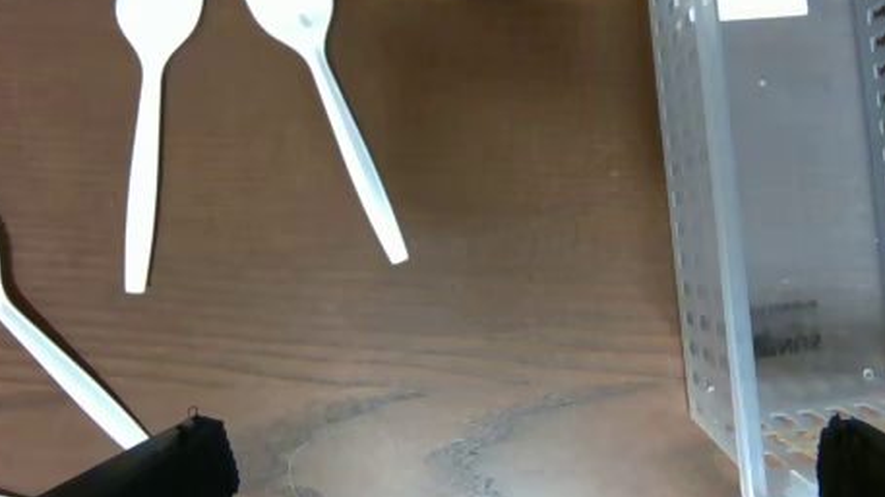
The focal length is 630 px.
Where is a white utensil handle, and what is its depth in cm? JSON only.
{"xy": [361, 165], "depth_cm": 29.1}
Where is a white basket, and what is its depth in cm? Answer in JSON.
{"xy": [882, 296], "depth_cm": 30.8}
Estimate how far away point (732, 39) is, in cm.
30.7
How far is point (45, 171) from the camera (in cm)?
27.8
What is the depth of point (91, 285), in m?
0.278
